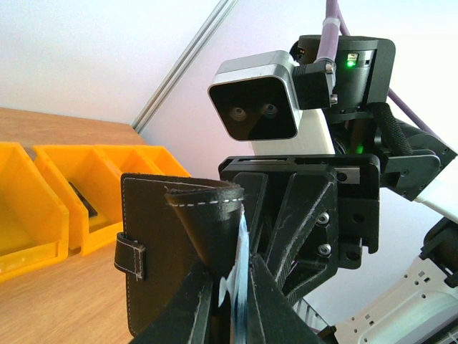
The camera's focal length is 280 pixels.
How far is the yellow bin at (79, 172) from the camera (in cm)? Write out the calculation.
True size ~ 18.2 cm
Opposite edges: (67, 145), (107, 243)
Size in pixels = sqrt((107 - 67)**2 + (243 - 145)**2) = 106 px
Depth = focal length * true size / size in pixels = 280 * 18.2 / 106 = 48.1 cm
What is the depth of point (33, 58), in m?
0.544
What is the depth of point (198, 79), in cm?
86.1
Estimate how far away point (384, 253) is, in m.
0.717
